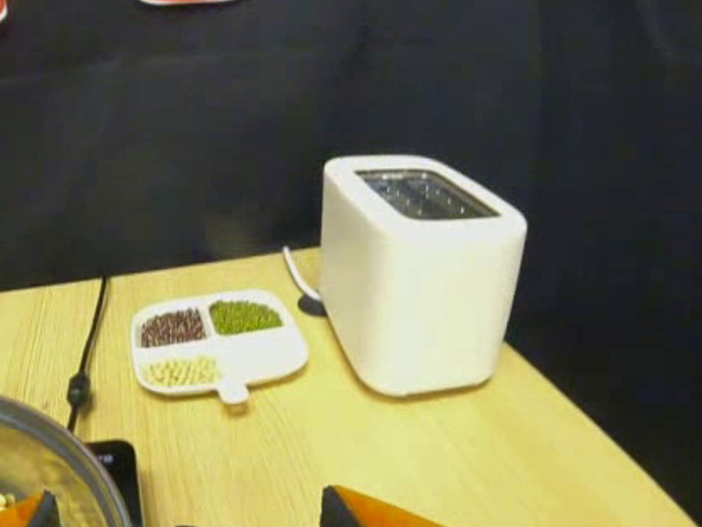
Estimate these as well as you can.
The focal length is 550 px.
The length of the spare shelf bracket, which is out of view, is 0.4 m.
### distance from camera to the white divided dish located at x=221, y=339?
About 19.4 inches.

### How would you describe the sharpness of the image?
Slightly soft and blurry

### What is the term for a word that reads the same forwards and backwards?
A palindrome

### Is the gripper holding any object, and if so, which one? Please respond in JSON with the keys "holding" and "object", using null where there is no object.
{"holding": false, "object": null}

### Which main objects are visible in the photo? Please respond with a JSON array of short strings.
["white toaster", "white divided dish", "wooden table", "black cable", "round rimmed vessel", "dark backdrop"]

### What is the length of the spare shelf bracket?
The spare shelf bracket is 0.4 m long.

